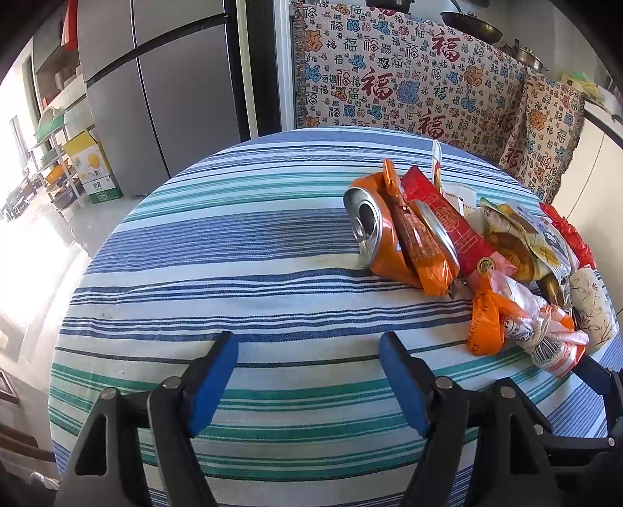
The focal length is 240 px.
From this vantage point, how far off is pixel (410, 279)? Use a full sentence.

In this image, the depth of pixel (410, 279) is roughly 12.6cm.

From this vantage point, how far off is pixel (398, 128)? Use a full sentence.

In this image, the depth of pixel (398, 128) is roughly 76.2cm.

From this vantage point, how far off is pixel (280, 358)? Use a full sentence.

In this image, the depth of pixel (280, 358) is roughly 11.0cm.

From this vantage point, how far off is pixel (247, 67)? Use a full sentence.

In this image, the depth of pixel (247, 67) is roughly 57.2cm.

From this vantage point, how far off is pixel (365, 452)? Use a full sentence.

In this image, the depth of pixel (365, 452) is roughly 8.1cm.

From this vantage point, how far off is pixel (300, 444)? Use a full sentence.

In this image, the depth of pixel (300, 444) is roughly 8.4cm.

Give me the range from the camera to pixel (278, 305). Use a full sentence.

Seen from the camera, pixel (278, 305) lies at a depth of 12.8cm.

